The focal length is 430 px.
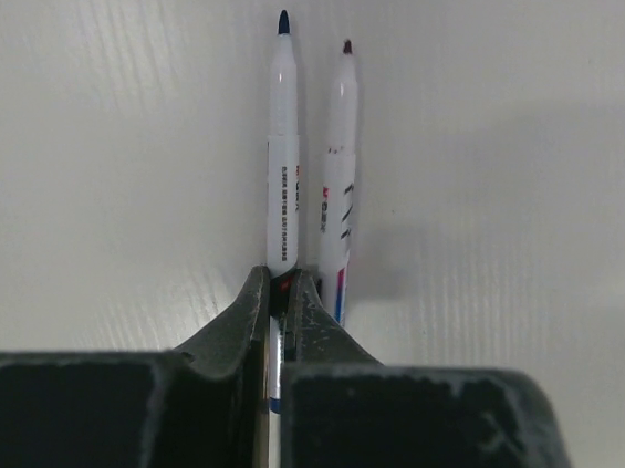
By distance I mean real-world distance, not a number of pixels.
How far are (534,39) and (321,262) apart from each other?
3.85 inches

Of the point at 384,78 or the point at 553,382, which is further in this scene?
the point at 553,382

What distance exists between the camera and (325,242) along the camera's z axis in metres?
0.15

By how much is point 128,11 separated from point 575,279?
17.5cm

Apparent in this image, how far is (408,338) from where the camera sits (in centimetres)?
16.1

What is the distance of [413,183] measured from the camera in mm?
146

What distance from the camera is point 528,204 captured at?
0.15m

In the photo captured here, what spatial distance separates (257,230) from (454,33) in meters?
0.09

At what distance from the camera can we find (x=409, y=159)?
5.65 inches

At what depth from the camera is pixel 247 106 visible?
13.9cm

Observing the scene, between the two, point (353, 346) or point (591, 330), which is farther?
point (591, 330)

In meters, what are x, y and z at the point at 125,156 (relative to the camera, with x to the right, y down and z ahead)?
(-0.063, -0.026, 0.144)

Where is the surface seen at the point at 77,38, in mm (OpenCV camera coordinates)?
(-75, -62, 134)

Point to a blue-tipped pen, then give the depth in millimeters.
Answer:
[282, 157], 133 millimeters

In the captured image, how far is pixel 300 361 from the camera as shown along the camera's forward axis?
0.260 ft

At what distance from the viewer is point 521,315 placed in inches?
6.24

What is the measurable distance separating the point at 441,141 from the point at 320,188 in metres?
0.04

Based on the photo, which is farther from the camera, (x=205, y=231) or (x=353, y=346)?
(x=205, y=231)
